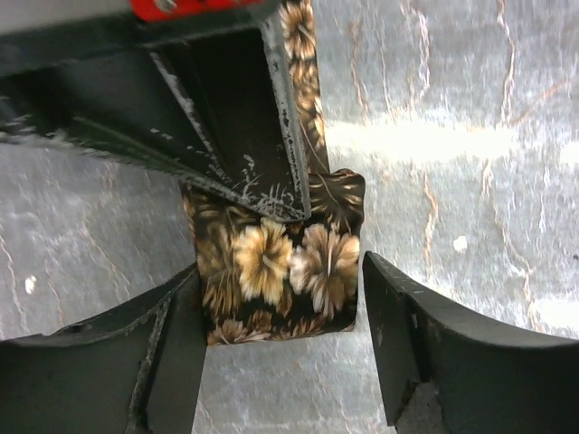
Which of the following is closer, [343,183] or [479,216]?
[343,183]

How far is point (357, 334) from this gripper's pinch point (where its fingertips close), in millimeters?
54

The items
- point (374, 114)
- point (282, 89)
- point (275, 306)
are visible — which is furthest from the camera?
point (374, 114)

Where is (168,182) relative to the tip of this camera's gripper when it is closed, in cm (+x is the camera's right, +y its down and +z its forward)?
(-5.6, -3.5, 1.3)

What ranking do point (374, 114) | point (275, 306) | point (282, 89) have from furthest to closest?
1. point (374, 114)
2. point (275, 306)
3. point (282, 89)

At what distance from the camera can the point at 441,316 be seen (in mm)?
83

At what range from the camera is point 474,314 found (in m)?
0.086

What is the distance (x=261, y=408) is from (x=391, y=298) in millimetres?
105

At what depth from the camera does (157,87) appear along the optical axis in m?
0.082

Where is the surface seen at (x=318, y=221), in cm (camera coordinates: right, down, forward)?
(0.9, 0.1, 13.1)

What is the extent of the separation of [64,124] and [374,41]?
0.130m

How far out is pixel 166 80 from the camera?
0.260 feet

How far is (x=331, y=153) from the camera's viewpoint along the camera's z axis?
0.536 ft

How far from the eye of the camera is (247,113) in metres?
0.089

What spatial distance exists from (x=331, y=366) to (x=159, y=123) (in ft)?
0.445

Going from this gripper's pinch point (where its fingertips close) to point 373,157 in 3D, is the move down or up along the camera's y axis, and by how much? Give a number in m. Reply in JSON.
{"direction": "up", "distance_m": 0.046}

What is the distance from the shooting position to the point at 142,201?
0.535 ft

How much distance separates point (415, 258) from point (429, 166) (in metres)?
0.043

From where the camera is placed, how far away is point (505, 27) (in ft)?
0.526

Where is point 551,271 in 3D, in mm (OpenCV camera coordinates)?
(124, 26, 170)

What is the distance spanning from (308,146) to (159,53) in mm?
74

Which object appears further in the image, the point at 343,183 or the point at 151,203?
the point at 151,203

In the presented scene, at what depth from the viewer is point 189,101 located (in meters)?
0.084

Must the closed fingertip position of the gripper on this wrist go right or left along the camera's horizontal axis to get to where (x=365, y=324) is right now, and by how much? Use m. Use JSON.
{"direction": "right", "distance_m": 0.036}

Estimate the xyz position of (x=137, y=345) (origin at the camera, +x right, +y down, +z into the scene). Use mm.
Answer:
(-32, 26, 72)

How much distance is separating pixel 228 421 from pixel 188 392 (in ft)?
0.265

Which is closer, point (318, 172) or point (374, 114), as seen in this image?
point (318, 172)
